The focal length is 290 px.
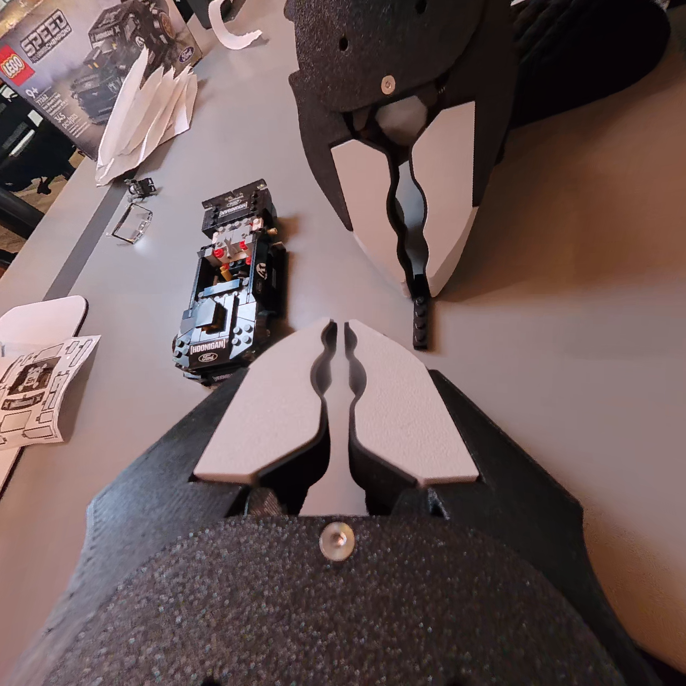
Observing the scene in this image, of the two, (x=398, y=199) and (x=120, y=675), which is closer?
(x=120, y=675)

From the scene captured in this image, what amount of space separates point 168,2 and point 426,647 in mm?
740

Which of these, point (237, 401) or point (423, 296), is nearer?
point (237, 401)

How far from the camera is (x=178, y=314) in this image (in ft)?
0.847

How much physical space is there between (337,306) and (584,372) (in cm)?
14.3

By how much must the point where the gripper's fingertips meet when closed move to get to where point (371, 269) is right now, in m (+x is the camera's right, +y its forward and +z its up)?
(0.022, 0.063, 0.043)

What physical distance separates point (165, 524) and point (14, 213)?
677 millimetres

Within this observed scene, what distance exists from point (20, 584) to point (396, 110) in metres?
0.377

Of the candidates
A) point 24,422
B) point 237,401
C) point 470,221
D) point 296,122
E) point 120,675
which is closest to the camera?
point 120,675

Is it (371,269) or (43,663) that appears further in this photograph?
(371,269)

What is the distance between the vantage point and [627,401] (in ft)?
0.427

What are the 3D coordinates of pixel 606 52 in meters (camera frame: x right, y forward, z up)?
(0.175, 0.191, 0.192)

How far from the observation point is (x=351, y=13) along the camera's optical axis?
4.30 inches

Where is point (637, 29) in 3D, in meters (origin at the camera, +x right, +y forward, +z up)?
(0.194, 0.190, 0.207)

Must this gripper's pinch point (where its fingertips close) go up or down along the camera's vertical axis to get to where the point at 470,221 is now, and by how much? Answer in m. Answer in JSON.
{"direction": "up", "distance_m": 0.051}

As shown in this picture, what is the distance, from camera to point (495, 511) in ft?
0.189

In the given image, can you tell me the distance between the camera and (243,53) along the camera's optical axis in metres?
0.454

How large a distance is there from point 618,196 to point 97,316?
1.447 feet

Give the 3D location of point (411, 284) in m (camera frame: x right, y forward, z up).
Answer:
(0.042, 0.176, 0.035)

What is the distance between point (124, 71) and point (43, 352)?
46.0cm

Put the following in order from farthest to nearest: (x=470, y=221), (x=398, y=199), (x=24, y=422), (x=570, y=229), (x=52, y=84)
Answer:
(x=52, y=84)
(x=24, y=422)
(x=398, y=199)
(x=570, y=229)
(x=470, y=221)

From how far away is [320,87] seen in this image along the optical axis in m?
0.125

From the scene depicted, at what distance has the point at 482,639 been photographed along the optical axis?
39 mm

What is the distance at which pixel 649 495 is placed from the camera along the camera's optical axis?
116mm

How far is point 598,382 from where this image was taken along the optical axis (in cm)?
13.7

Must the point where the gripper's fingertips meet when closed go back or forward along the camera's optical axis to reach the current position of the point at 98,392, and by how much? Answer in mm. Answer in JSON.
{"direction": "forward", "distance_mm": 108}

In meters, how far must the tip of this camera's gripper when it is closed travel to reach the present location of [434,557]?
0.107
